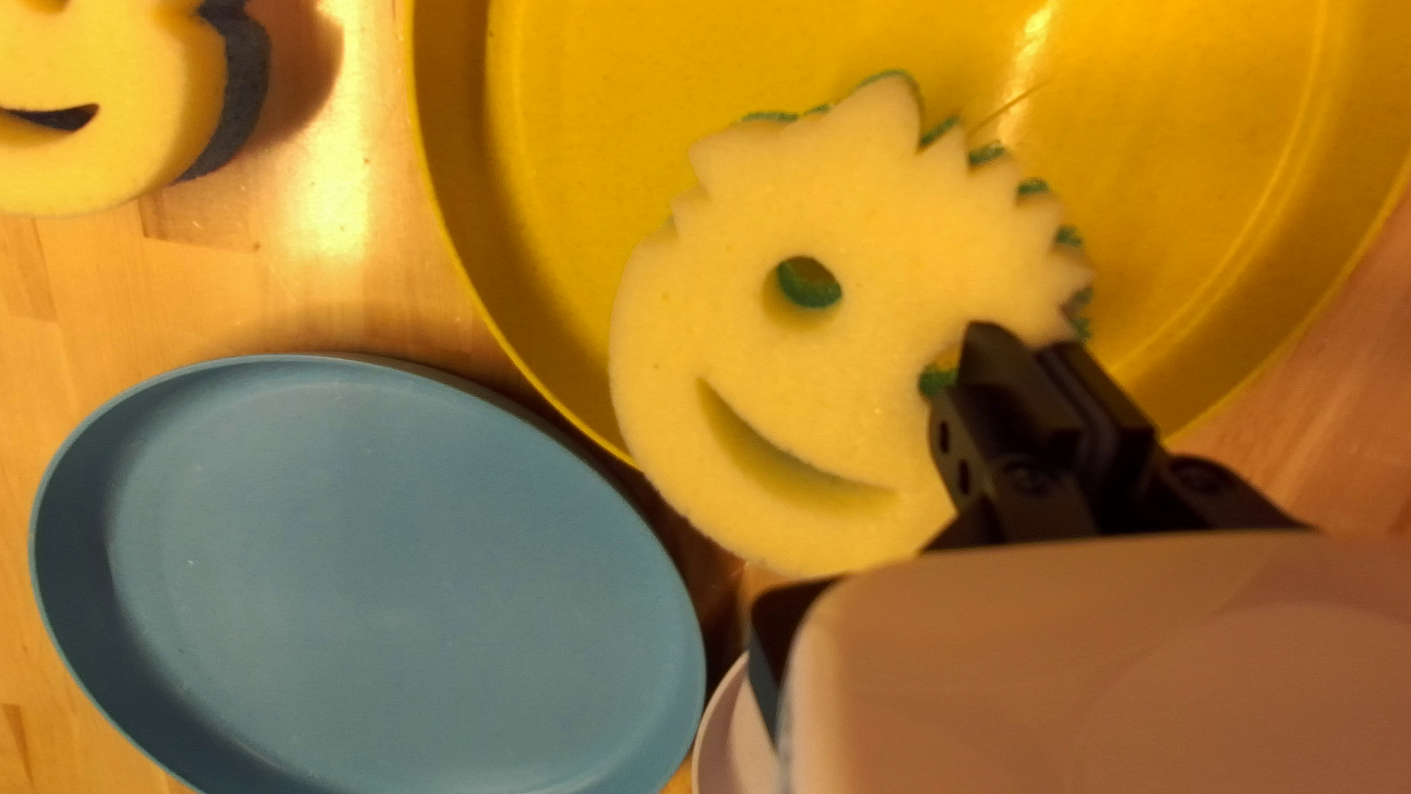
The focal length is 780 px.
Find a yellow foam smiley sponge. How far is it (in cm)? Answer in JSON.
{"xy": [853, 367], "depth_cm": 15.2}
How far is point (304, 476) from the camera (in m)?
0.285
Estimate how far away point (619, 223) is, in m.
0.234
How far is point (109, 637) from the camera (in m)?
0.316
